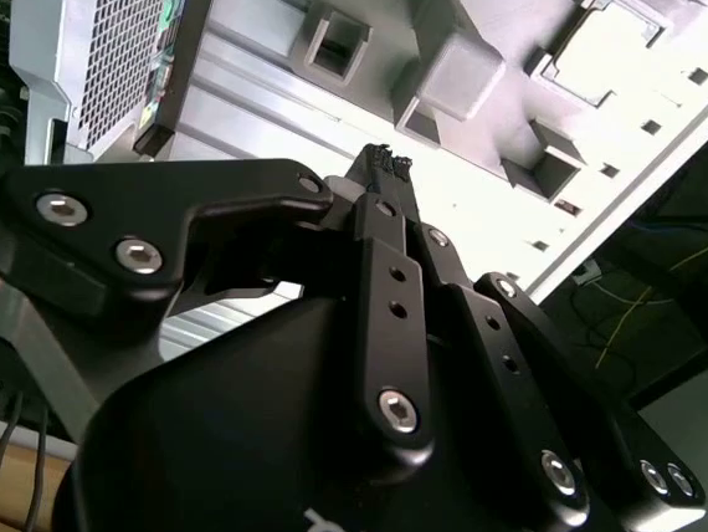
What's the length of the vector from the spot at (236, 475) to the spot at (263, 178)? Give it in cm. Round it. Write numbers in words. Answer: seven centimetres
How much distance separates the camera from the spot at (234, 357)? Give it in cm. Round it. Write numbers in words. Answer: seven centimetres
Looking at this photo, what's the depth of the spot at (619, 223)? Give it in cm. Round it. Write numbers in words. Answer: forty-one centimetres
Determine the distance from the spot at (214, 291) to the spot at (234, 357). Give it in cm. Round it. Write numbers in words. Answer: four centimetres
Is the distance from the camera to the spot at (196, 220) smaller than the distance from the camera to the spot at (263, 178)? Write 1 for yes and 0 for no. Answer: 1
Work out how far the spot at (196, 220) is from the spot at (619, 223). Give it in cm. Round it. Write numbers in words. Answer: forty centimetres
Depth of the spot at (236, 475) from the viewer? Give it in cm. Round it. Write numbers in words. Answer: six centimetres
